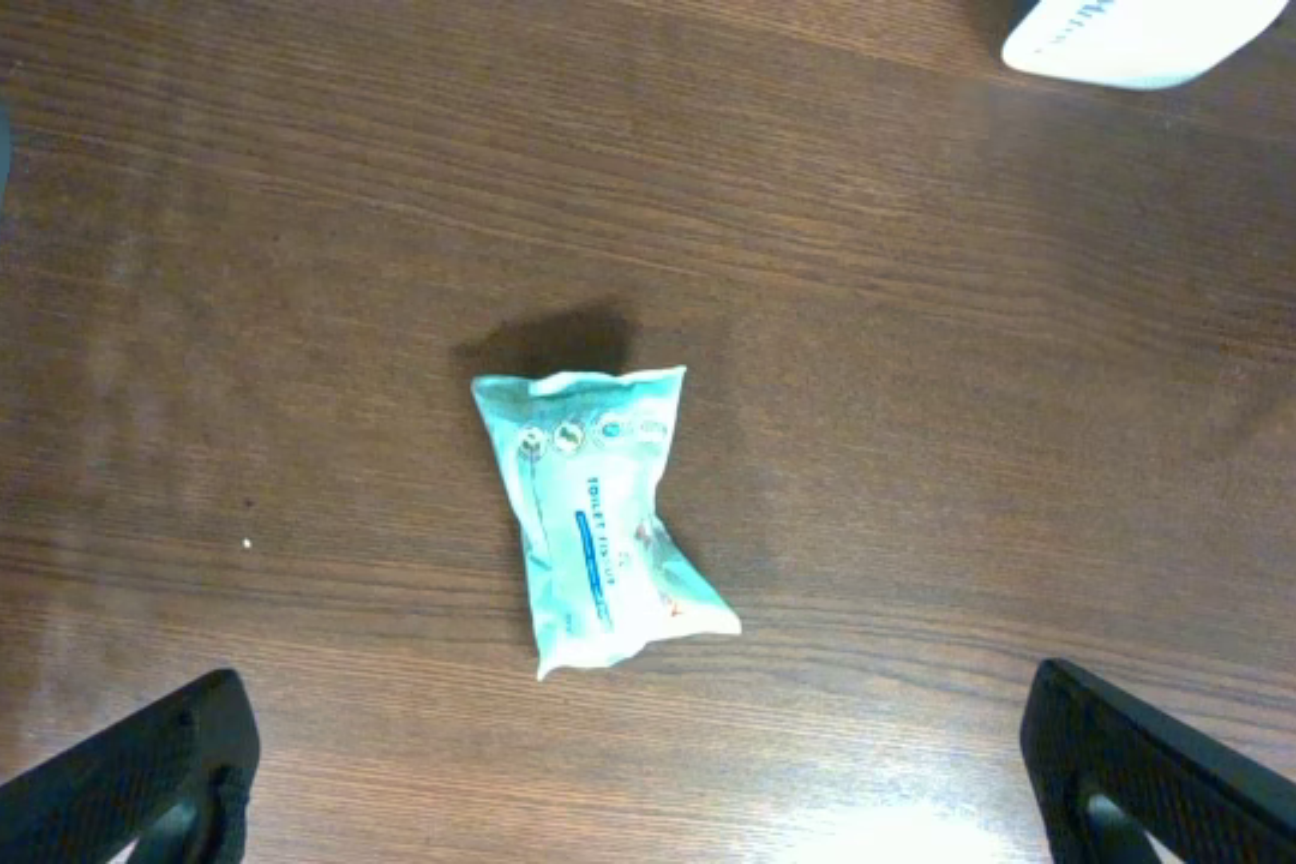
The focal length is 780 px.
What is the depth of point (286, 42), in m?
0.305
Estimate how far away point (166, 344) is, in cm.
30.5
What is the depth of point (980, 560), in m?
0.348
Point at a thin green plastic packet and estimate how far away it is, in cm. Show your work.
Pixel: (582, 423)
Edge pixels: (577, 373), (637, 650)
Apparent size = sqrt((637 - 577)^2 + (650 - 373)^2) = 283 px
Real size ≈ 11.0 cm
Distance from the camera = focal length * real size / apparent size = 780 * 11.0 / 283 = 30.3 cm
